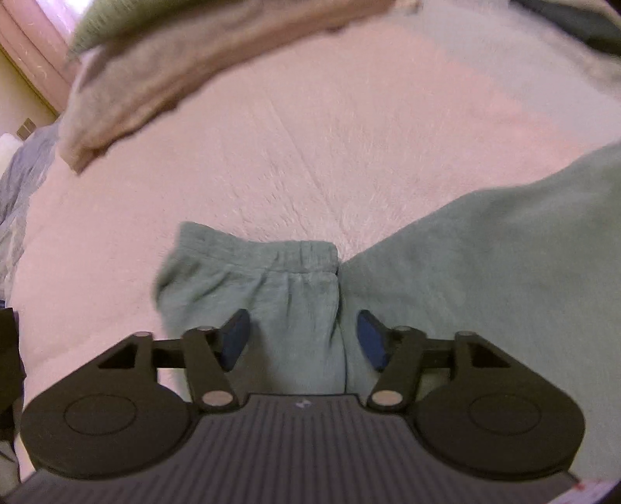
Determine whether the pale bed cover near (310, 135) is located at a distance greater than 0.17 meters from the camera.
Yes.

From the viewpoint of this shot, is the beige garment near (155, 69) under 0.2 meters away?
No.

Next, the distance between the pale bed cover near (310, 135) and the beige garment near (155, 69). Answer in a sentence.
They're about 0.315 meters apart.

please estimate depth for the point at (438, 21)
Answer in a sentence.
It's about 0.327 meters away.

